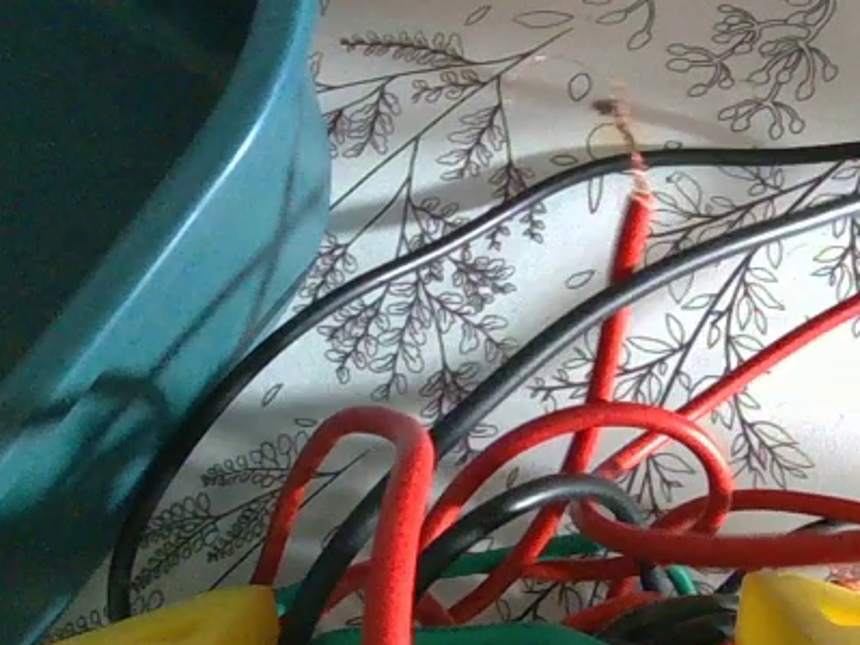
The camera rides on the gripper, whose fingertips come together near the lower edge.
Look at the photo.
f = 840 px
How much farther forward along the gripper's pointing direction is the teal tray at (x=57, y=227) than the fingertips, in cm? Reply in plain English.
The fingertips would draw level with the teal tray at (x=57, y=227) after a forward move of 7.7 cm.

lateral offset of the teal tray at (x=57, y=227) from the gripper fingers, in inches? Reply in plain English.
The lateral offset of the teal tray at (x=57, y=227) from the gripper fingertips is 3.3 in to the left.

